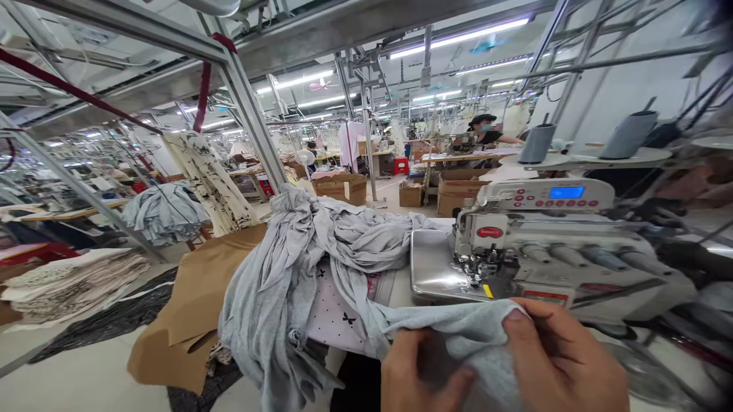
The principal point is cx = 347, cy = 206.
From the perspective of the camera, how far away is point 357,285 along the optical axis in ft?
1.30

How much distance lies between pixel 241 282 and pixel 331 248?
230 millimetres

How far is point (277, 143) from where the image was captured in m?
5.40

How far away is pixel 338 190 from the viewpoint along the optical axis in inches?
82.94

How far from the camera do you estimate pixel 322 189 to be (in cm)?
221.1

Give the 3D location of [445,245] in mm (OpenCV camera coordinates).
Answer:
(227, 119, 417)

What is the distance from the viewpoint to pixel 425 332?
0.23m

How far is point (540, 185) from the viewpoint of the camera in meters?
0.30

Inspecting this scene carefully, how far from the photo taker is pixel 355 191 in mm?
2202

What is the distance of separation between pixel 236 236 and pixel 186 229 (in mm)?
1366

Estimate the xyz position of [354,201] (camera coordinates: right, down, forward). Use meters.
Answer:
(0.081, -0.100, 2.264)

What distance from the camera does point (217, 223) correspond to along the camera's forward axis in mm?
618

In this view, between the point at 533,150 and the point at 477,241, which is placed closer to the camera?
the point at 477,241

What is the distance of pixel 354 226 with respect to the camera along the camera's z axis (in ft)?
1.75

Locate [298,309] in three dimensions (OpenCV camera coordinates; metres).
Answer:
(-0.104, 0.283, 0.377)

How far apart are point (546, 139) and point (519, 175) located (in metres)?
1.79

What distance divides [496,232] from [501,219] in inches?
1.04

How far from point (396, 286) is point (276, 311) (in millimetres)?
266

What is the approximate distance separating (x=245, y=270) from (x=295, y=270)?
0.403ft
